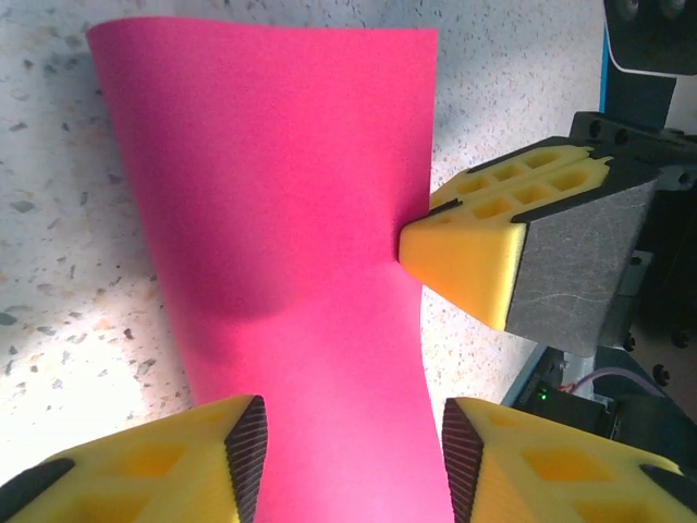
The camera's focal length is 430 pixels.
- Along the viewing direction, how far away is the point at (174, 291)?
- Somewhere near 4.4 in.
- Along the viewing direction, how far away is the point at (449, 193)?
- Somewhere near 5.7 in.
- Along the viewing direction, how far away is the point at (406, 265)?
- Somewhere near 5.5 in.
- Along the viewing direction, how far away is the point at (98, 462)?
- Somewhere near 2.5 in.
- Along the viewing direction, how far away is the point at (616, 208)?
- Somewhere near 4.3 in.
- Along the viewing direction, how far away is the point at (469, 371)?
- Somewhere near 12.3 in.
